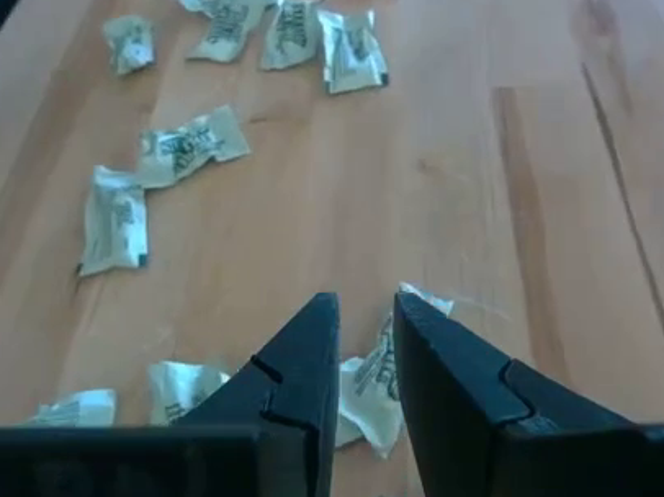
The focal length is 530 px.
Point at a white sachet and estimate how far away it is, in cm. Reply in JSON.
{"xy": [355, 64], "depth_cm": 27.8}
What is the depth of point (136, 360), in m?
0.205
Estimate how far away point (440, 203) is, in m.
0.223
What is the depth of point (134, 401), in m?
0.195
